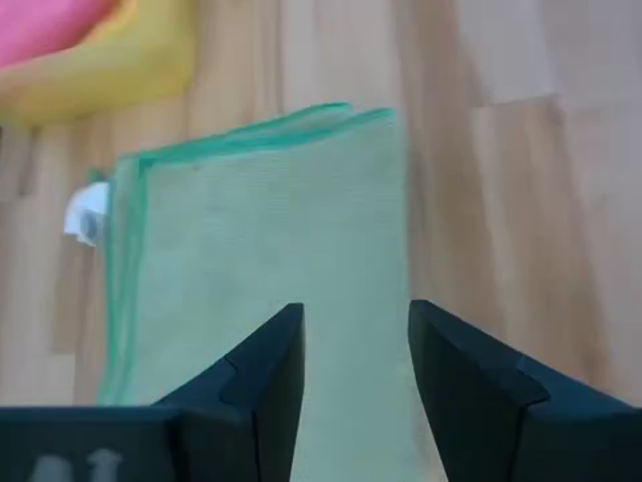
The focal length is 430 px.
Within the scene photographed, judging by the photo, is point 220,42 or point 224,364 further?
point 220,42

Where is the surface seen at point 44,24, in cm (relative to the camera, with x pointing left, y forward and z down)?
(17.9, 27.6, -14.0)

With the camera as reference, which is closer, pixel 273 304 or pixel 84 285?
pixel 273 304

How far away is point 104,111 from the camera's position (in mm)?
317

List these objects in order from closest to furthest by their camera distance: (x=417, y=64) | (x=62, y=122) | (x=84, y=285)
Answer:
(x=417, y=64), (x=84, y=285), (x=62, y=122)

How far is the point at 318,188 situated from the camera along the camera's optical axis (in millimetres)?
259

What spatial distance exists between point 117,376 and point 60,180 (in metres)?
0.152

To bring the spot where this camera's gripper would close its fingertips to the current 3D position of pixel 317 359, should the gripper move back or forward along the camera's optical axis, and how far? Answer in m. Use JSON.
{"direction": "forward", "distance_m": 0.127}

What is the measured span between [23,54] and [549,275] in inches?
13.44

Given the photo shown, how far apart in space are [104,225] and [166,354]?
0.102 meters

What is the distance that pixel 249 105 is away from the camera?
28.5 cm

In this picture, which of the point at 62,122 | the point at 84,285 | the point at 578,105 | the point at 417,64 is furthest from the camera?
the point at 62,122

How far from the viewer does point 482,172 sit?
0.236m

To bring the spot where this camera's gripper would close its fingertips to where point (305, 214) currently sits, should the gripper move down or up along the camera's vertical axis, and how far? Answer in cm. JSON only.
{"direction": "up", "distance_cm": 3.6}

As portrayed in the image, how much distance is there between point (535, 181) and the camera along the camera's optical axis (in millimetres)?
228

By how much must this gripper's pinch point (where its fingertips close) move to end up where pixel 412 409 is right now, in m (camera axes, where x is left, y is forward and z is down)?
(-0.038, 0.109, 0.065)

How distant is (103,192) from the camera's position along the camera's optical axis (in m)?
0.297

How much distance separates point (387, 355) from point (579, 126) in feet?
0.516

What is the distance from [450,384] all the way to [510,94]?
0.692 feet

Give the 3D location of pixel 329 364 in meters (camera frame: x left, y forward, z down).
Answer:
(-0.005, 0.234, 0.067)

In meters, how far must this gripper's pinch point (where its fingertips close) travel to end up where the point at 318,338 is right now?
0.134

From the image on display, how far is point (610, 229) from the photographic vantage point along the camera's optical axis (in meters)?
0.214

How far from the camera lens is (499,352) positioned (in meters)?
0.075

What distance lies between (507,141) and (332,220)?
10.5 centimetres

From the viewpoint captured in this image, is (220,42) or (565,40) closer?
(565,40)

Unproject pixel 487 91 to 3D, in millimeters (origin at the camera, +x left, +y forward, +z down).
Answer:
(-94, 246, -84)

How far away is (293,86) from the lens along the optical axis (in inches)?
11.02
